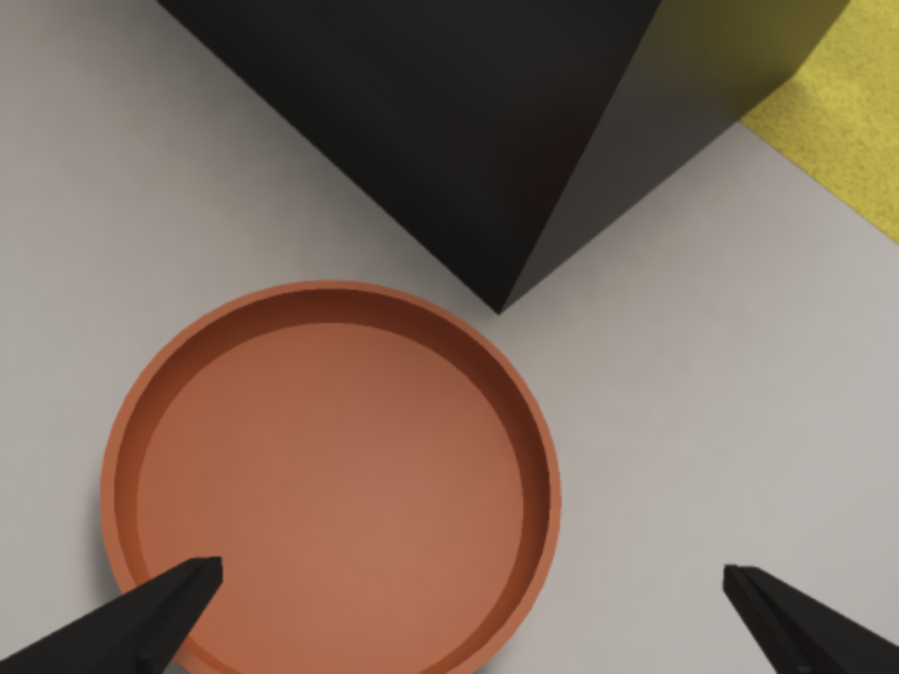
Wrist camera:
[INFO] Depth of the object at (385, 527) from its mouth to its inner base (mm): 13
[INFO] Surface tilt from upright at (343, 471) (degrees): 90
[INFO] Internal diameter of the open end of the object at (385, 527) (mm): 101
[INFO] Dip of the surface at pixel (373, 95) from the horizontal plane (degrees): 90
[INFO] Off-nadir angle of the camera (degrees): 34
